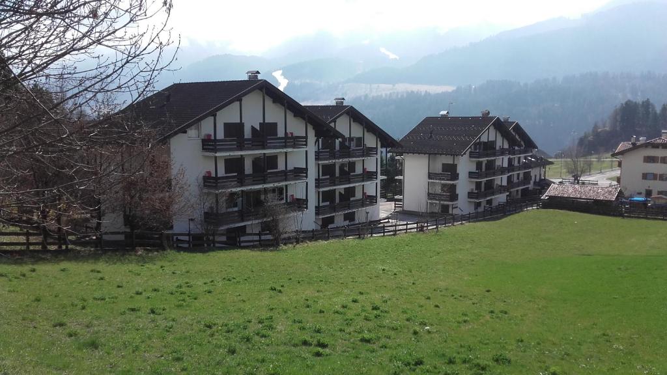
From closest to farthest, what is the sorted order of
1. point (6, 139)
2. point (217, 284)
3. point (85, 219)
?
point (6, 139)
point (217, 284)
point (85, 219)

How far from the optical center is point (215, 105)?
3297 centimetres

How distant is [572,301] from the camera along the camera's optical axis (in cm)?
2162

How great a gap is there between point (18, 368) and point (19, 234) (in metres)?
13.3

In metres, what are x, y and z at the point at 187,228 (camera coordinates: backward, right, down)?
(-32.53, -8.98, 2.50)

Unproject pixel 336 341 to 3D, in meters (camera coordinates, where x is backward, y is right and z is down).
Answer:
(-14.52, 0.08, 4.22)

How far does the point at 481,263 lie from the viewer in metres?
30.7

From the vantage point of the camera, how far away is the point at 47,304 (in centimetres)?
1592

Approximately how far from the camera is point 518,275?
27.2 meters

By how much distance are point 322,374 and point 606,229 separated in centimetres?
4397

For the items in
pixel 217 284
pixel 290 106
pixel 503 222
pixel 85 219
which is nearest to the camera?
pixel 217 284

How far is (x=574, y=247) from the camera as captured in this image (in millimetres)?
39688

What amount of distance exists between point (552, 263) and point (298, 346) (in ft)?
72.6

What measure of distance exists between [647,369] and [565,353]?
6.78 ft

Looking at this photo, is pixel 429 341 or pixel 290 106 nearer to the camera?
pixel 429 341

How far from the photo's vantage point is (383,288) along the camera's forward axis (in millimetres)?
22281

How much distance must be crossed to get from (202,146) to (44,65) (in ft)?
85.1

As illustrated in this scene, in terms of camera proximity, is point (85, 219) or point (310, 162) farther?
point (310, 162)

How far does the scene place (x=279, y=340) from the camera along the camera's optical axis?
46.5 ft

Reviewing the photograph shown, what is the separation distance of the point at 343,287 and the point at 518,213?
38.0 m

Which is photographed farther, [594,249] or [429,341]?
[594,249]

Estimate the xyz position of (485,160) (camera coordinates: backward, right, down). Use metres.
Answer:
(-57.59, 16.54, -2.94)

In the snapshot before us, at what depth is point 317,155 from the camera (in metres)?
41.3
